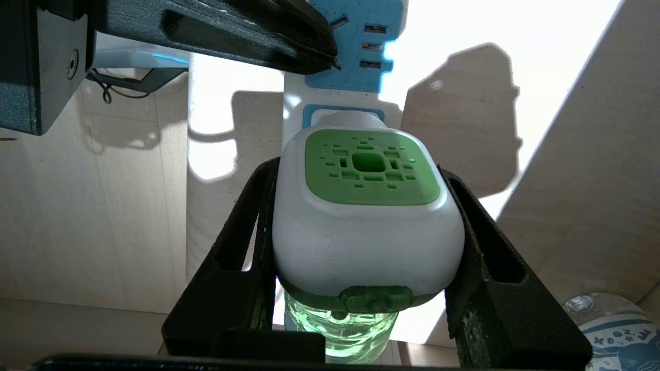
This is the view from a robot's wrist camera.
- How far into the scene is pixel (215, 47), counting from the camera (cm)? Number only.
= 11.7
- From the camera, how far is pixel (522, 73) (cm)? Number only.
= 17.1
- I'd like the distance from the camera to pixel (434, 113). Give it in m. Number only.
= 0.179
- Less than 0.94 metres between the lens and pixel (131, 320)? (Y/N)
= N.
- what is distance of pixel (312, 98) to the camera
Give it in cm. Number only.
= 15.0
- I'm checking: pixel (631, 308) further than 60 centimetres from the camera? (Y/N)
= N.
